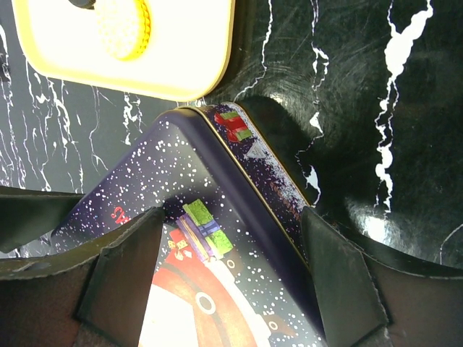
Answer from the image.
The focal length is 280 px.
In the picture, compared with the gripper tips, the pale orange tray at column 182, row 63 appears higher.
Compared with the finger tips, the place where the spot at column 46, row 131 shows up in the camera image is higher.
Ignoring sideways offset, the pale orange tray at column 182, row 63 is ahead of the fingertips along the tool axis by 4 inches.
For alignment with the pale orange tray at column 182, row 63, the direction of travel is left.
